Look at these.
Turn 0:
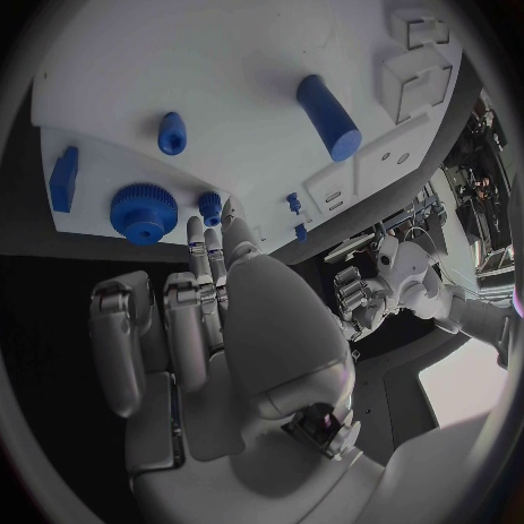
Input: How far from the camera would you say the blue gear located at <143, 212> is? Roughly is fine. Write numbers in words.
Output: Nine centimetres.
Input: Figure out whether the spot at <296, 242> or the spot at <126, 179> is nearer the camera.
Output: The spot at <126, 179>.
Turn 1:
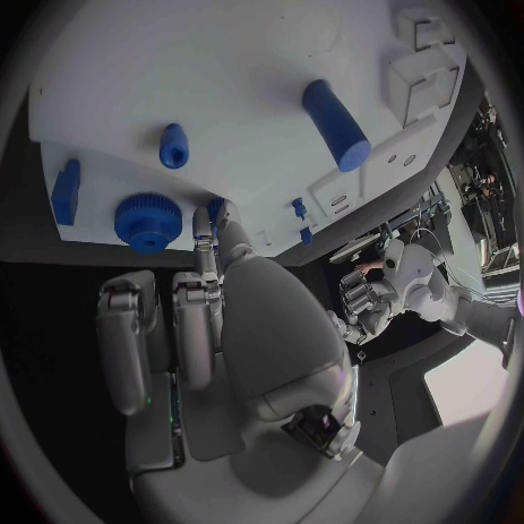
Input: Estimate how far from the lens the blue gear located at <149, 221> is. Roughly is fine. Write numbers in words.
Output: Ten centimetres.
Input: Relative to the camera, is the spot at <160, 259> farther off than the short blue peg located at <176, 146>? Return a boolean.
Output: True
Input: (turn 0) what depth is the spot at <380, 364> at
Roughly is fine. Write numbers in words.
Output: Two hundred eleven centimetres.
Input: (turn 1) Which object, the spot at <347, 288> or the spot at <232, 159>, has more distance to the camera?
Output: The spot at <347, 288>.
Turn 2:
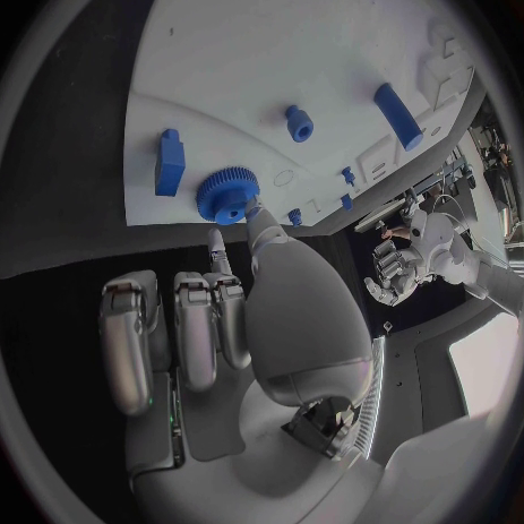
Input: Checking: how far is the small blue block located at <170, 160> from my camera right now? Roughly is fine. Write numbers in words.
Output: Six centimetres.
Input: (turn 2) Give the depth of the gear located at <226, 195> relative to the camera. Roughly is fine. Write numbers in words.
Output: Twelve centimetres.
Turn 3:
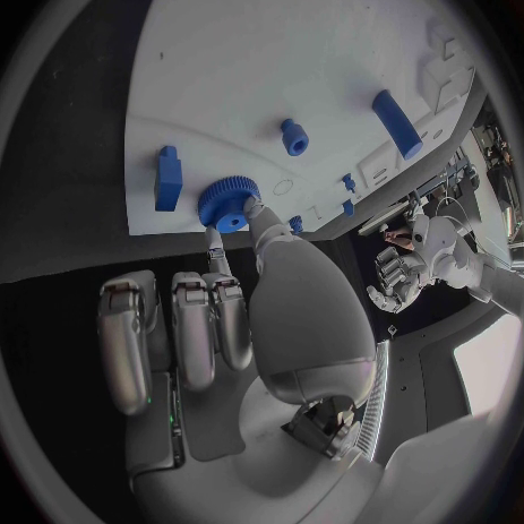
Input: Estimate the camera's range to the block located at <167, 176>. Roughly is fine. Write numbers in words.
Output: Six centimetres.
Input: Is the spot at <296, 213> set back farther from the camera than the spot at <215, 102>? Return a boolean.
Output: True
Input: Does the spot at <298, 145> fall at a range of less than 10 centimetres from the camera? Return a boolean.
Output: True
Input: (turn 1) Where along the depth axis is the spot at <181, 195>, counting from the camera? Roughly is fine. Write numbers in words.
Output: Eleven centimetres.
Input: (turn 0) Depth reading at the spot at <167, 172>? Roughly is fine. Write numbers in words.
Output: Nine centimetres.
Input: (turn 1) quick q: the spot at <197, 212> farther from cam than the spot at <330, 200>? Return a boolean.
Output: False
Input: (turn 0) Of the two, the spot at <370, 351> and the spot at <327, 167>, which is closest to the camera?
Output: The spot at <327, 167>.
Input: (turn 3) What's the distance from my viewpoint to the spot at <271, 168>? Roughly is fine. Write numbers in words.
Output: Twelve centimetres.
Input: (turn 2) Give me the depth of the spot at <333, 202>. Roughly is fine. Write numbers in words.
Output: Twenty-eight centimetres.
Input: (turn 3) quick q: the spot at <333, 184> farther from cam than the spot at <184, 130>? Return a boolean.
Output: True
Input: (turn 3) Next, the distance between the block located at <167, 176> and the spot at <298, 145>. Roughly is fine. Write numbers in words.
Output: Seven centimetres.
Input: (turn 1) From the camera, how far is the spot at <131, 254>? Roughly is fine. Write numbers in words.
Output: Fifteen centimetres.
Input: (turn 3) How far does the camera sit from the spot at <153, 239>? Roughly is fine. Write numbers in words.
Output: Fifteen centimetres.
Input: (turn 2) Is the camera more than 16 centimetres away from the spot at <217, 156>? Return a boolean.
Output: False
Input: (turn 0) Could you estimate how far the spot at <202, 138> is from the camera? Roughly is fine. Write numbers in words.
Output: Seven centimetres.
